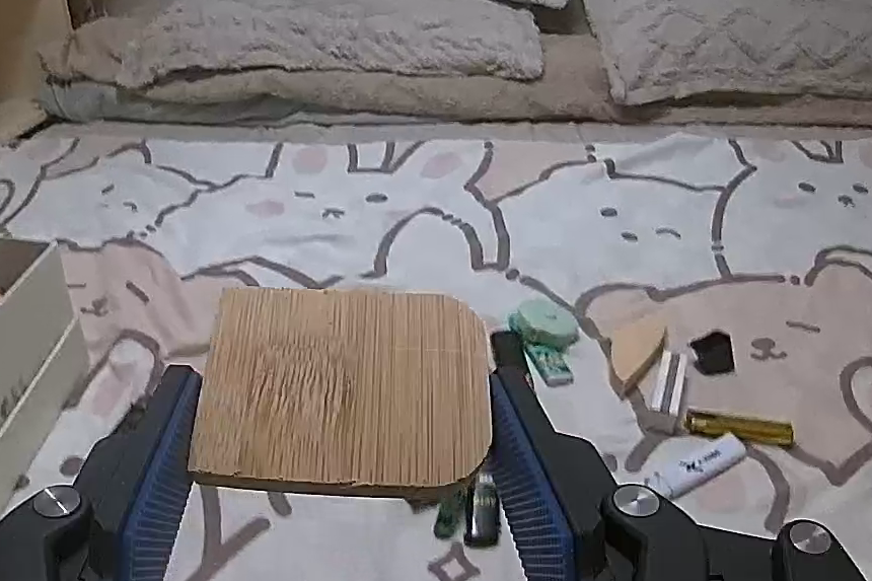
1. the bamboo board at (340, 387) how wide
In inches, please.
About 2.1 in.
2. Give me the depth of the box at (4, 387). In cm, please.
About 36.9 cm.
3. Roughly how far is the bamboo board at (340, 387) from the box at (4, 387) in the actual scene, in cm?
About 35.4 cm.
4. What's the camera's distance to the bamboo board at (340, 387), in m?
About 0.111 m.
